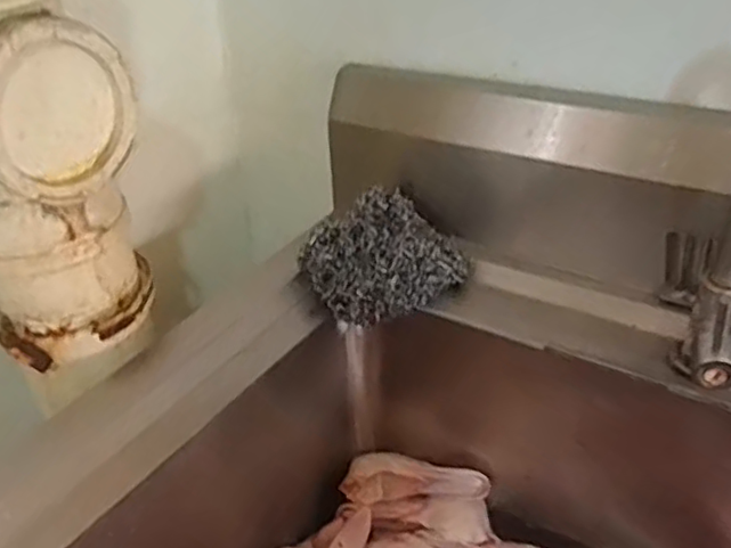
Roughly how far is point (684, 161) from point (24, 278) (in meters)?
0.510

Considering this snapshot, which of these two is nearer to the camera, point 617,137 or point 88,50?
point 88,50

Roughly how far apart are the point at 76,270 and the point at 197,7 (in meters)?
0.330

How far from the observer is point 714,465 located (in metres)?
0.596

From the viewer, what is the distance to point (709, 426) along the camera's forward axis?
60.9 cm

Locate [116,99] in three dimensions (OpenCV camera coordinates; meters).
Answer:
(-0.156, -0.107, 0.455)

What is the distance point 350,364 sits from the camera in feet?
2.054

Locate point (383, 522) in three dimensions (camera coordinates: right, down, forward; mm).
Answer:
(16, 228, 632)

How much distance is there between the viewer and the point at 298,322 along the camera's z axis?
568mm

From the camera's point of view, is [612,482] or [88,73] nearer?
[88,73]

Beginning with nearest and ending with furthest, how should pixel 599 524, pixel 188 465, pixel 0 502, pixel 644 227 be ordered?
pixel 0 502
pixel 188 465
pixel 644 227
pixel 599 524

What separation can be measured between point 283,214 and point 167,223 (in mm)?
146

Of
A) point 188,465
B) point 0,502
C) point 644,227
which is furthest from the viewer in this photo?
point 644,227

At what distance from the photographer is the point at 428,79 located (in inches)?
25.79

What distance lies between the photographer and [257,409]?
511 millimetres

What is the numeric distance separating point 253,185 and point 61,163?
396 millimetres

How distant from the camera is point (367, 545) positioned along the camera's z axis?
23.37 inches

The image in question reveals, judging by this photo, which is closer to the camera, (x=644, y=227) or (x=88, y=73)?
(x=88, y=73)

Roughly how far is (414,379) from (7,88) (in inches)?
18.56

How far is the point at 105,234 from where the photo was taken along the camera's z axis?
499 mm

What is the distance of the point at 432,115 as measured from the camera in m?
0.672

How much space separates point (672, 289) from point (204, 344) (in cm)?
34.9

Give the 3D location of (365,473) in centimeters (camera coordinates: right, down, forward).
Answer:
(-0.1, 18.4, 63.8)
